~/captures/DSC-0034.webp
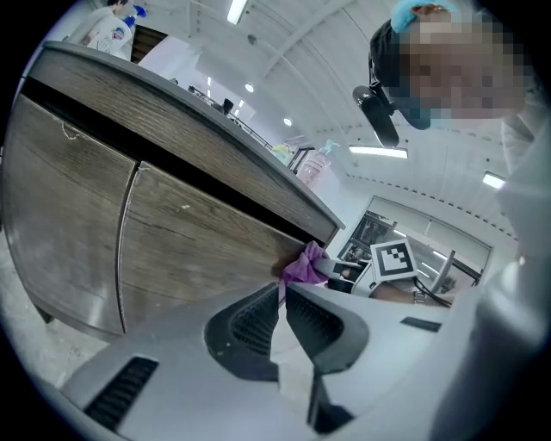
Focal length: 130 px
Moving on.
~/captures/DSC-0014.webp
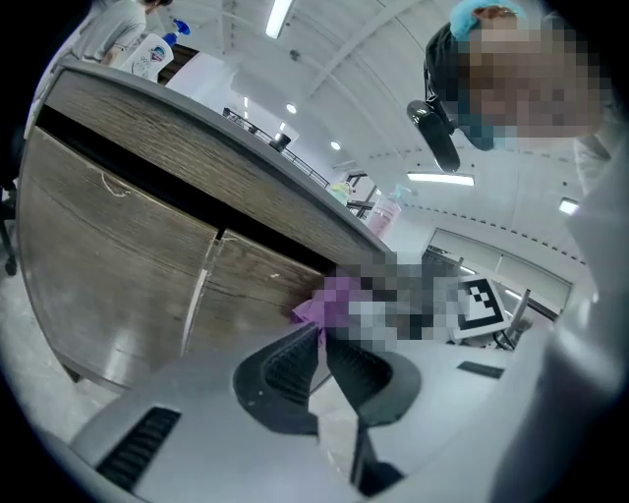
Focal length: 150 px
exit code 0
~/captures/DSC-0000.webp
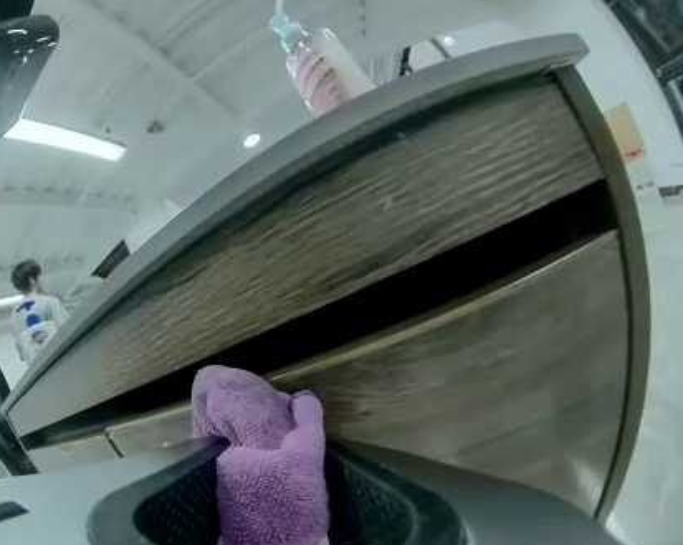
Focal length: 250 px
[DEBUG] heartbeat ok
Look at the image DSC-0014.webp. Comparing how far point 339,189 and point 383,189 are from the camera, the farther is point 383,189.
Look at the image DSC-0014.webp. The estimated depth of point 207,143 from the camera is 97 millimeters.
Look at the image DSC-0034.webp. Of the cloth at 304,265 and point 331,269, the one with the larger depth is the cloth at 304,265.
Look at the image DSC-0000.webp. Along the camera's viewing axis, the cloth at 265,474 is 66 millimeters out.
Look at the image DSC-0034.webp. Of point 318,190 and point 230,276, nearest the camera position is point 230,276.
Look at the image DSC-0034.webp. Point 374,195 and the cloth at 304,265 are 4114 millimeters apart.
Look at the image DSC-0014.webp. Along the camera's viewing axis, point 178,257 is 122 millimeters out.
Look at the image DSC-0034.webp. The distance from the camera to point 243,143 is 143 millimeters.
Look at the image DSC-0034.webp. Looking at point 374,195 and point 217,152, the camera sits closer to point 217,152.
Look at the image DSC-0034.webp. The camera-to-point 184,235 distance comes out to 158 millimeters.
